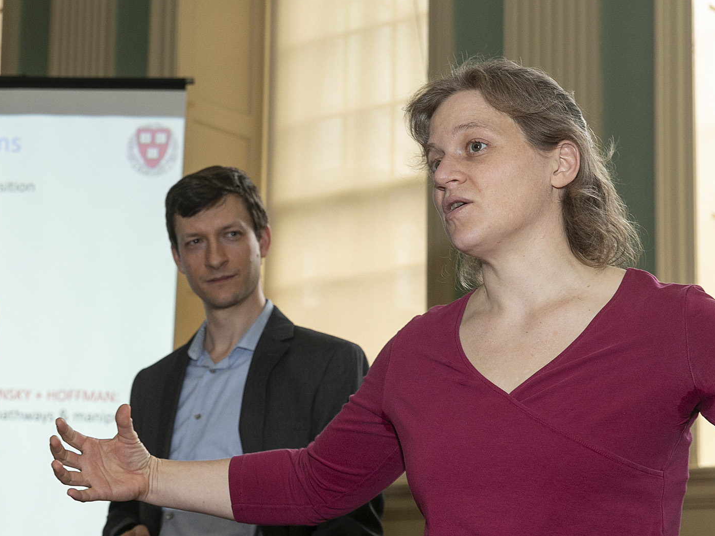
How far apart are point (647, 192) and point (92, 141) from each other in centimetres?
192

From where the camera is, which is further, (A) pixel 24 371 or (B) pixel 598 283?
(A) pixel 24 371

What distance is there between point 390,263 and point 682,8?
1636 millimetres

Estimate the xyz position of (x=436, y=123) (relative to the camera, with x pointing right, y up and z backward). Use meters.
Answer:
(0.10, 0.18, -1.53)

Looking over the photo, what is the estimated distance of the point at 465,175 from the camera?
1471mm

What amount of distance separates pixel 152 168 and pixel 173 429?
1.86 meters

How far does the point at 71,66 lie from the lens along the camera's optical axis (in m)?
5.78

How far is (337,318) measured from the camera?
5389mm

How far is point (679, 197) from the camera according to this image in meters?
4.21

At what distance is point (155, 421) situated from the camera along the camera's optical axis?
2.55 metres

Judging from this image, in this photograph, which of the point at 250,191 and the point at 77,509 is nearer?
the point at 250,191

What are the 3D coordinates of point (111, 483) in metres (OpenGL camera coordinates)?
(-0.31, -0.27, -1.57)

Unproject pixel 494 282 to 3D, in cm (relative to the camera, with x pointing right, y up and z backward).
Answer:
(16, -2, -148)

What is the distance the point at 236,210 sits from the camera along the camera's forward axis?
271 centimetres

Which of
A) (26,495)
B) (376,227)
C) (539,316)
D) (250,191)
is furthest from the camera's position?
(376,227)

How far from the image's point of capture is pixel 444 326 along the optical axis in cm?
148

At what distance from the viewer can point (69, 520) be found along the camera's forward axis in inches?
155

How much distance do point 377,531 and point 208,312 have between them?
0.62m

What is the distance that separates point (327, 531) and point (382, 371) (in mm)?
868

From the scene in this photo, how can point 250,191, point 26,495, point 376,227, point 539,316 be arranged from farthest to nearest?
1. point 376,227
2. point 26,495
3. point 250,191
4. point 539,316

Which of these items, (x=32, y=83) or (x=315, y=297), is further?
(x=315, y=297)

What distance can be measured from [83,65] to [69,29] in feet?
0.72

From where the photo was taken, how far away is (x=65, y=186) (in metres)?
4.23
